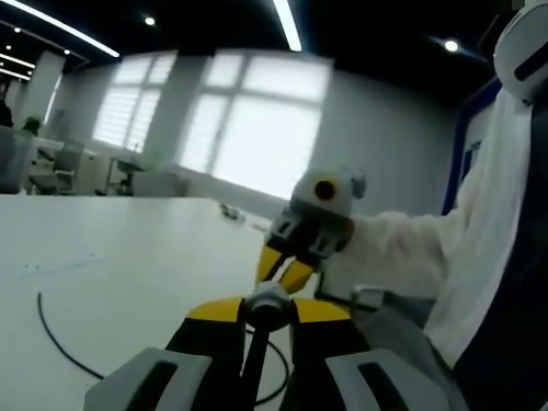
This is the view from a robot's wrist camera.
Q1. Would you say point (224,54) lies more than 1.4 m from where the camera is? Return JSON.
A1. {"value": true}

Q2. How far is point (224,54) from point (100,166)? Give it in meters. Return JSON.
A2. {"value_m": 2.73}

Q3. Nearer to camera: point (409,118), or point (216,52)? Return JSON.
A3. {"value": "point (409,118)"}

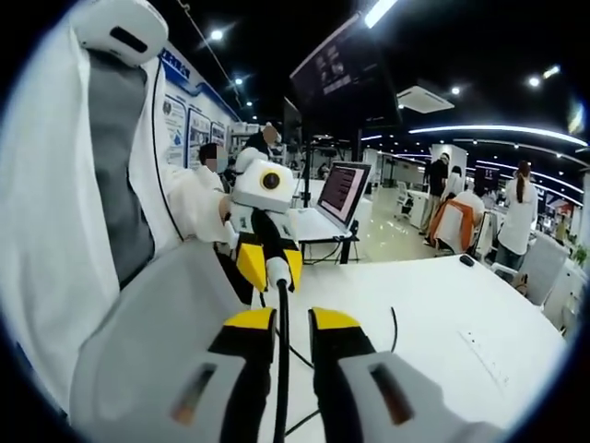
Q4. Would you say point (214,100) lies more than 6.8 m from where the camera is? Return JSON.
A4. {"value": false}

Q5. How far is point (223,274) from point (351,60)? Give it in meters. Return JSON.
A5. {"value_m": 0.68}

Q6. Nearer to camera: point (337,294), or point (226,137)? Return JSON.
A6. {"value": "point (337,294)"}

